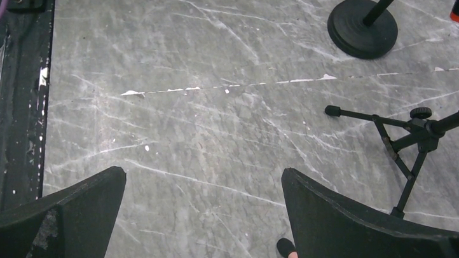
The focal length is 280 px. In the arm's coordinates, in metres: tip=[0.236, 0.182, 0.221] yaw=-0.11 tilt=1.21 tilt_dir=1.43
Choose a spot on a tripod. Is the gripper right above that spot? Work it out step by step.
Tripod: pixel (426, 130)
Going straight down, the gripper lands at: (195, 211)
Error right in the picture ~ 0.264 m
Error up in the picture ~ 0.085 m
Picture right, in the arm's axes = (cos(yaw), sin(yaw)) = (cos(-0.11), sin(-0.11)) = (0.994, -0.110)
Picture up, in the arm's axes = (-sin(yaw), cos(yaw)) = (0.110, 0.994)
Move = error right * picture right + error up * picture up = 0.264 * (0.994, -0.110) + 0.085 * (0.110, 0.994) = (0.272, 0.055) m
Goal = tip + move = (0.236, 0.182) + (0.272, 0.055) = (0.508, 0.237) m
Distance to move = sqrt(0.272**2 + 0.055**2) = 0.278 m
Lined up (within 0.02 m)? 0.278 >= 0.02, so no
